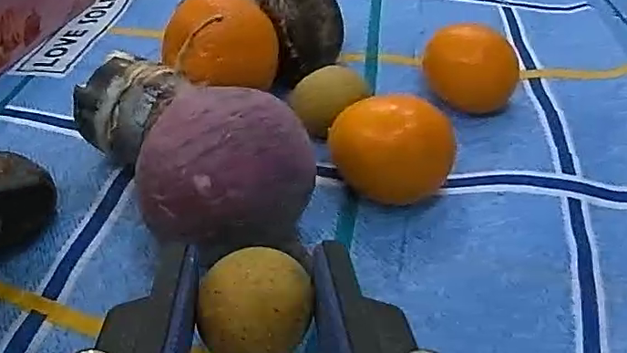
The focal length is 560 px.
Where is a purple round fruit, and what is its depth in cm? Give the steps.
Location: (225, 166)
Opposite edges: (137, 164), (314, 167)
Span in the image = √((314 - 137)² + (167 - 164)²) = 177 px
Physical span ≈ 4.6 cm
Depth = focal length × physical span / span in the image = 560 × 4.6 / 177 = 14.6 cm
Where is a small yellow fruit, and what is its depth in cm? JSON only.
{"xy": [255, 297], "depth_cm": 10.6}
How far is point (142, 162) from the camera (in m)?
0.14
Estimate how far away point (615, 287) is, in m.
0.14
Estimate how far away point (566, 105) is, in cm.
20.5
